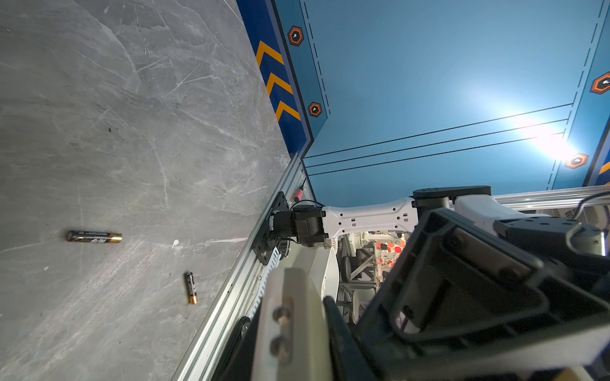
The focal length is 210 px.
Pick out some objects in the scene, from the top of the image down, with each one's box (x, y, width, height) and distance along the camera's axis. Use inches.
- black and gold battery: [66, 230, 57, 13], 8.1 in
- black and gold battery: [185, 272, 13, 32], 12.5 in

